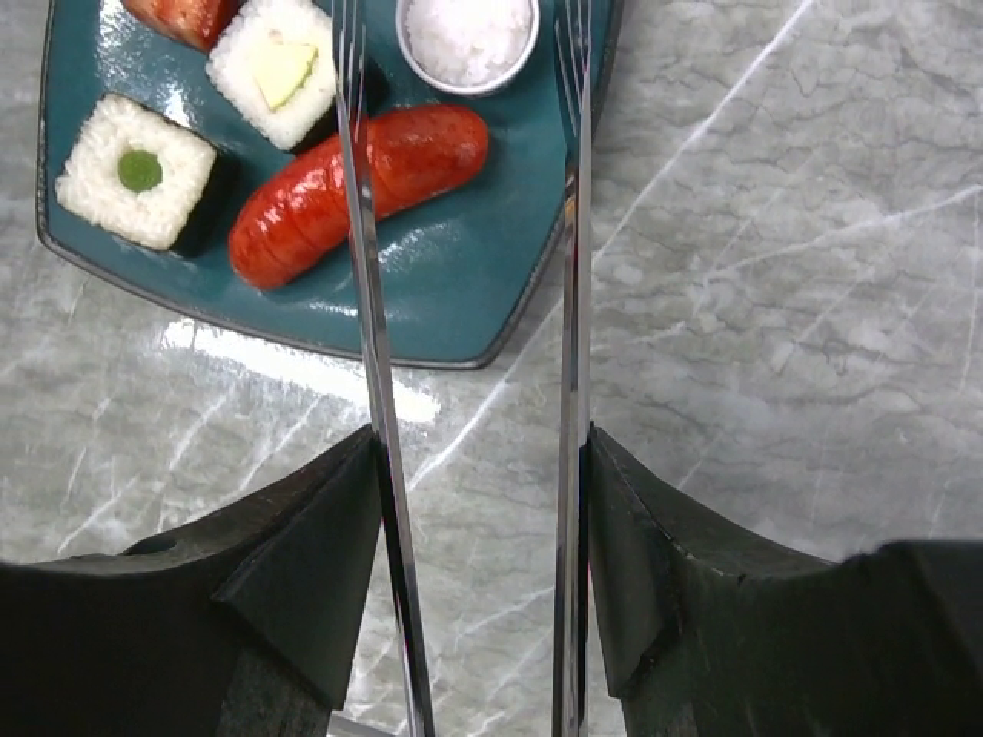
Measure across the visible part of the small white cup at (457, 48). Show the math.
Physical size ≈ 4.1 cm
Endpoints: (400, 48), (533, 48)
Size in the image = 533 - 400 = 133 px
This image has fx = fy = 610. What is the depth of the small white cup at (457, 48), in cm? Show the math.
Distance = focal length × physical size / size in the image = 610 × 4.1 / 133 = 18.8 cm
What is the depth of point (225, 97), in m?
0.207
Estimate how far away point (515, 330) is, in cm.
22.1
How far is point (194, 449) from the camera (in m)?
0.239
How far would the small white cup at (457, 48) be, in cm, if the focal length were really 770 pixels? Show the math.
Distance = focal length × physical size / size in the image = 770 × 4.1 / 133 = 23.7 cm
